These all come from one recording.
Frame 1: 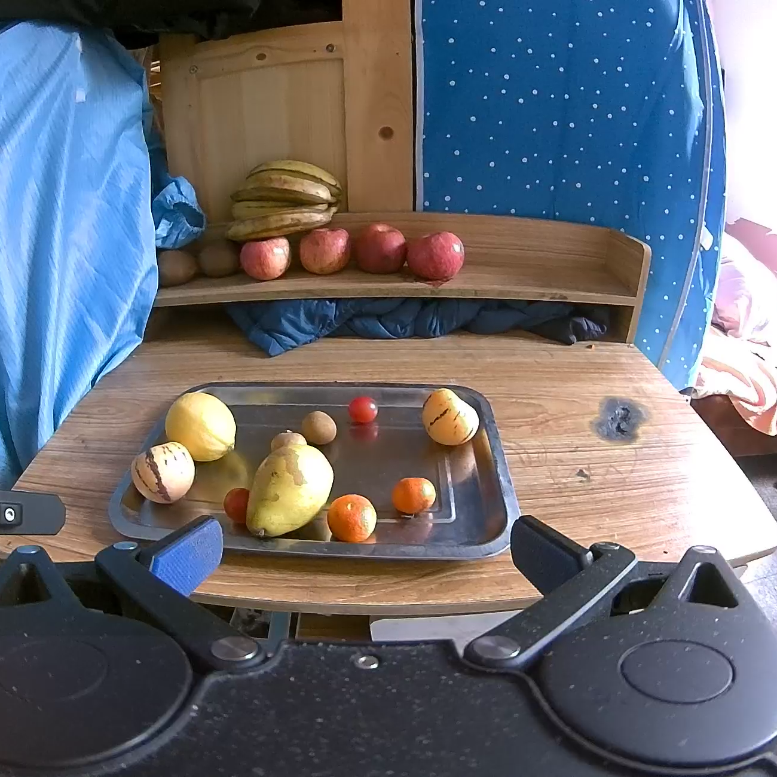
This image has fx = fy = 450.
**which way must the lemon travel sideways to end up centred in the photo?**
Right.

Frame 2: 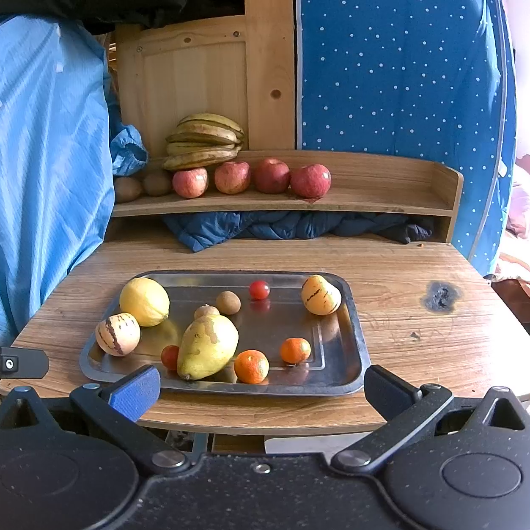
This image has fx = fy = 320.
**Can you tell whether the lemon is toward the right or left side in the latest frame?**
Left.

